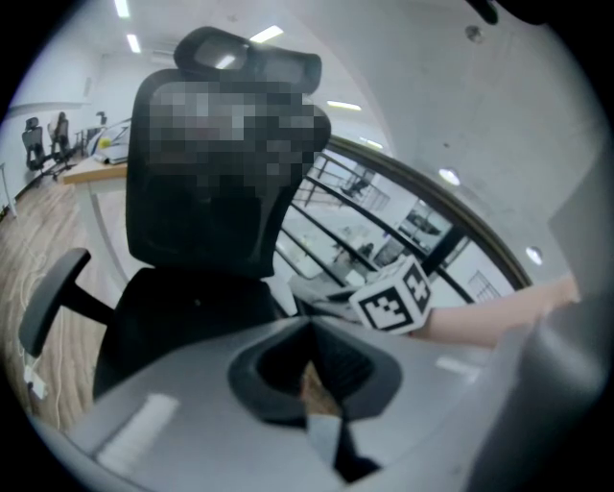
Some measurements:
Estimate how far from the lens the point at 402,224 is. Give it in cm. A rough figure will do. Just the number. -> 463
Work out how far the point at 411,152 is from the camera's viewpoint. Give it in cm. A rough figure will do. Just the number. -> 308
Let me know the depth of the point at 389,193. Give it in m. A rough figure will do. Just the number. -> 4.33
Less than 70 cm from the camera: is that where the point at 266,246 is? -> Yes.
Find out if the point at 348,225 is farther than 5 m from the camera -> No.
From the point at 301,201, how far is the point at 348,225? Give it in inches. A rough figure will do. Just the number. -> 61
